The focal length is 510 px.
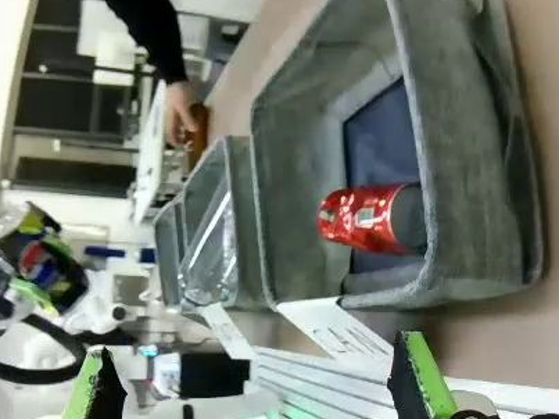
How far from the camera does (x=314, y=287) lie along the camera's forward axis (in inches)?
20.18

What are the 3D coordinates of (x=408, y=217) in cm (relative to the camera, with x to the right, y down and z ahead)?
(9.4, 0.5, 36.2)

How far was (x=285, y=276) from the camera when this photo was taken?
502mm

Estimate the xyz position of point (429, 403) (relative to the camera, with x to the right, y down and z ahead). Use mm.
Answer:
(36, 44, 109)

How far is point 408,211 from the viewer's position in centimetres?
36.2

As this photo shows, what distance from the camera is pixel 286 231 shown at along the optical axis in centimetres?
50.7

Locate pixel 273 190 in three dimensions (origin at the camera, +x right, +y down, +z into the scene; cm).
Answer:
(-0.5, -1.9, 50.4)

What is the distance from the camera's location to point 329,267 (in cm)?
52.1

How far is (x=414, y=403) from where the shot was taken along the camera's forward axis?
0.118 m

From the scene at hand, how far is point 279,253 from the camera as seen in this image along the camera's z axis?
50.1 cm

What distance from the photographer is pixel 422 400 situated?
0.112 m

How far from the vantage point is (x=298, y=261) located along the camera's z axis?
51.0cm
